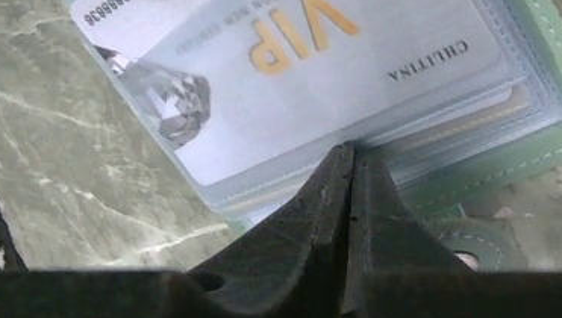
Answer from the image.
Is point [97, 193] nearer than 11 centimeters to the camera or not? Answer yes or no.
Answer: No.
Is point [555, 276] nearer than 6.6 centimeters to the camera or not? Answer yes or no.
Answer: Yes.
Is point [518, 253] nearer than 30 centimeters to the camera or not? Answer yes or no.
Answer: Yes.
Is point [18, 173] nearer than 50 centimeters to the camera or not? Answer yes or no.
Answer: Yes.
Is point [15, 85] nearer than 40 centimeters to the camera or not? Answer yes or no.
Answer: Yes.
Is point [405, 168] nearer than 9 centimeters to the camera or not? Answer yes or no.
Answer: No.
